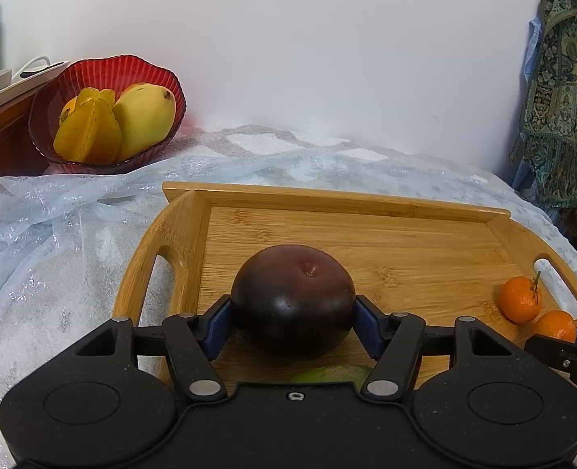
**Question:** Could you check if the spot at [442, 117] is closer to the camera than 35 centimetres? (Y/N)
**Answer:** N

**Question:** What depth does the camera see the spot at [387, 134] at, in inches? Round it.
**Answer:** Somewhere near 22 inches.

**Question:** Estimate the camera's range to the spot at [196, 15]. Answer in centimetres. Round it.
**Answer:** The camera is 37 centimetres from the spot at [196, 15].

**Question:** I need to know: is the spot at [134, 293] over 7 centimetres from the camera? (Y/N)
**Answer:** Y

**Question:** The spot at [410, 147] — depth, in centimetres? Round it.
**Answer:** 57 centimetres, roughly.

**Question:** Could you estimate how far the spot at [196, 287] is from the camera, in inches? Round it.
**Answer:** That's 7 inches.

